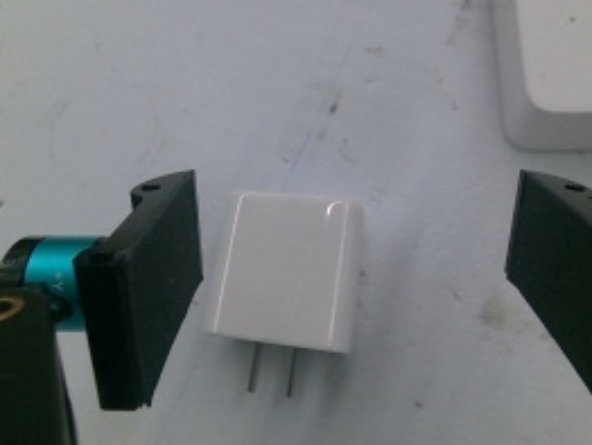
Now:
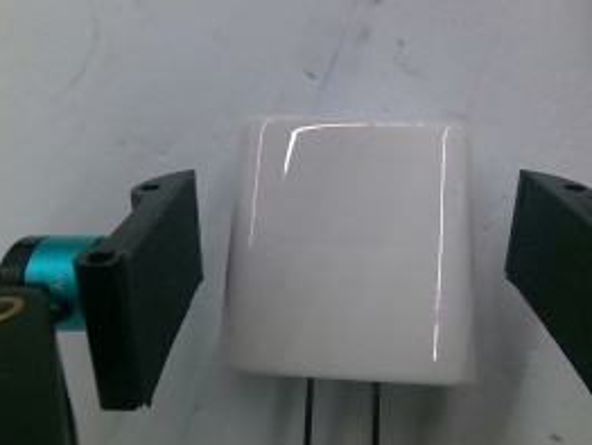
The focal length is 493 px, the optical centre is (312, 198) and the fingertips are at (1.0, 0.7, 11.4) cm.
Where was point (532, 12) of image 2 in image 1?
[436, 120]
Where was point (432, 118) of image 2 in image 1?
[359, 192]
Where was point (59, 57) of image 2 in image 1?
[133, 145]
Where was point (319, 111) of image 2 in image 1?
[287, 186]
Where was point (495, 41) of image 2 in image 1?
[409, 141]
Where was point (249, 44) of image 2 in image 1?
[249, 139]
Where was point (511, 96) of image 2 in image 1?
[415, 178]
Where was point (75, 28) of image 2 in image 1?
[144, 127]
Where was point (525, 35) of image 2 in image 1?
[429, 136]
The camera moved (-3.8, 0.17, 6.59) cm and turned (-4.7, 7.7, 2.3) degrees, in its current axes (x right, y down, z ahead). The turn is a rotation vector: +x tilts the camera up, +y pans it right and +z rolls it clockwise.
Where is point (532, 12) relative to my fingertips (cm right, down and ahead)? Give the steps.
In image 1: (436, 120)
Lens distortion: small
With the camera's turn undone = (436, 120) rotated by (4.7, -7.7, -2.3) degrees = (365, 77)
Disparity in x = 365 - 532 = -167 px
Pixels from centre = 365 - 312 = 53 px
Depth = (focal length * move right - pixels from centre * move ahead) / disparity = (493 * (-3.8) - 53 * 6.59) / (-167) = (-1873.4 - 349.27) / (-167) = -2222.67 / (-167) = 13.3 cm
Right of the camera = (x - centre x) * depth / focal length = (532 - 312) * 13.3 / 493 = 5.9 cm
Down from the camera = (y - centre y) * depth / focal length = (12 - 198) * 13.3 / 493 = -5.0 cm
From the fingertips = (right, down, depth) - fingertips = (5.9, -5.0, 13.3) - (1.0, 0.7, 11.4) = (4.9, -5.7, 1.9) cm
If I closed now, would that point be between the fingertips? no
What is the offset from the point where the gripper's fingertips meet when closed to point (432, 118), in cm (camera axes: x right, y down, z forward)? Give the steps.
In image 1: (359, 192)
Lens distortion: small
With the camera's turn undone = (359, 192) rotated by (4.7, -7.7, -2.3) degrees = (292, 151)
Disparity in x = 292 - 432 = -140 px
Pixels from centre = 292 - 312 = -20 px
Depth = (focal length * move right - pixels from centre * move ahead) / disparity = (493 * (-3.8) - (-20) * 6.59) / (-140) = (-1873.4 - (-131.8)) / (-140) = -1741.6 / (-140) = 12.4 cm
Right of the camera = (x - centre x) * depth / focal length = (432 - 312) * 12.4 / 493 = 3.0 cm
Down from the camera = (y - centre y) * depth / focal length = (118 - 198) * 12.4 / 493 = -2.0 cm
From the fingertips = (right, down, depth) - fingertips = (3.0, -2.0, 12.4) - (1.0, 0.7, 11.4) = (2.0, -2.7, 1.0) cm
If I closed now, would that point be between the fingertips? no
